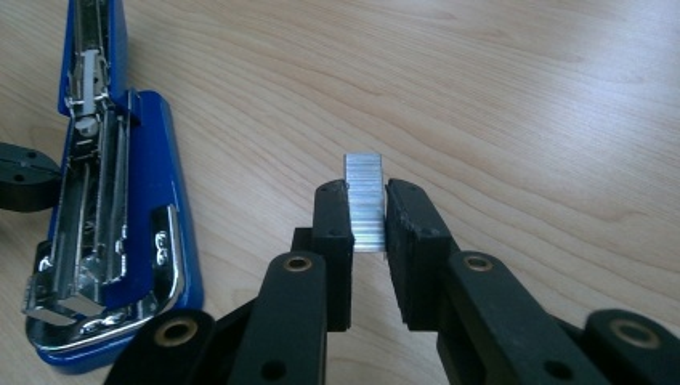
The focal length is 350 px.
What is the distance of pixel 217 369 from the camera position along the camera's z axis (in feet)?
0.18

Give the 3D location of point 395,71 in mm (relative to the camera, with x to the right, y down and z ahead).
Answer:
(34, -73, 210)

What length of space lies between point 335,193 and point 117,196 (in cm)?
9.8

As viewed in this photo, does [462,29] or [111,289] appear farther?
[462,29]

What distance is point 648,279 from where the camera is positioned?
0.14 m

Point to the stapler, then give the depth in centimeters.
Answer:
(121, 209), 13.5 centimeters

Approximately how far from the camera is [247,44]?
0.23m

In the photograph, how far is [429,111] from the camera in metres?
0.19

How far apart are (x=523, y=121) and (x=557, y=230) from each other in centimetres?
6.5

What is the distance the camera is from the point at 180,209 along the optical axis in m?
0.15

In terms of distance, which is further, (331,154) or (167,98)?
(167,98)

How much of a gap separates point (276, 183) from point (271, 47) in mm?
109

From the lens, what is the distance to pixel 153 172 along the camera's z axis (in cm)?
15.9

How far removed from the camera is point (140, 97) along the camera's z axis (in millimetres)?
185

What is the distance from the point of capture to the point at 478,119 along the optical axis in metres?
0.19

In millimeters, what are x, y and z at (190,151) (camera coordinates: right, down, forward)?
(-77, -21, 181)

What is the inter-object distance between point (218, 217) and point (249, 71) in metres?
0.10
